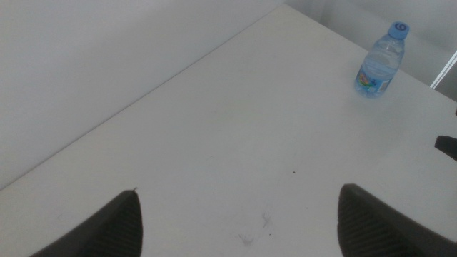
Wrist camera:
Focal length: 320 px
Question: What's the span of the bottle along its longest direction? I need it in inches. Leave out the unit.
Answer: 5.9

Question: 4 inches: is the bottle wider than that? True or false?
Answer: false

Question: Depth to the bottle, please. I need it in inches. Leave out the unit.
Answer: 22.6

